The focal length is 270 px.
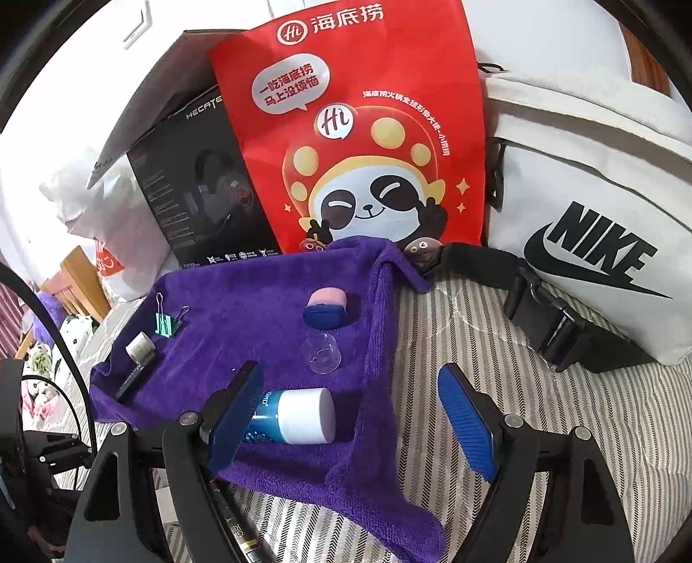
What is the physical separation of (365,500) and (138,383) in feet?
0.89

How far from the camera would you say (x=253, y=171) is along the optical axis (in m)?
0.24

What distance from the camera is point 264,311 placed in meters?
0.26

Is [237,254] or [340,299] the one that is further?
[237,254]

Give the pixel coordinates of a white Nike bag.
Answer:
(597, 225)

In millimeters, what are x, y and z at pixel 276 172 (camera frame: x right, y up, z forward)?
(-74, 120, 234)

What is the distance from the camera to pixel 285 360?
0.692 feet

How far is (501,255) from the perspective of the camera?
0.21 metres

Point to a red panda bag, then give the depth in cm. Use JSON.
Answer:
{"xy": [363, 143], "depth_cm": 20.0}

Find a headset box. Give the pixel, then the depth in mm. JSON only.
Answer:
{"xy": [203, 191], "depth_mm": 276}

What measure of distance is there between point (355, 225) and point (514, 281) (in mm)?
153

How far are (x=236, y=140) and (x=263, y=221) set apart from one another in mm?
103

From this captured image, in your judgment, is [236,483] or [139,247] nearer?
[236,483]

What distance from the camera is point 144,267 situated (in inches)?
13.42

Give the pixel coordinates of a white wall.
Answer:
[108, 52]

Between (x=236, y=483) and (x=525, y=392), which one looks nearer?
(x=236, y=483)

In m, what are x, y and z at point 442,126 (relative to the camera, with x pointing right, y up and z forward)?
(0.074, 0.137, 0.177)

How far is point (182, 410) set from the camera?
0.615 feet

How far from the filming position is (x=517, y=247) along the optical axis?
206mm

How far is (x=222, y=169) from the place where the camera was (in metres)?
0.25

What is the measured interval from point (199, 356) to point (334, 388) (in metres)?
0.15
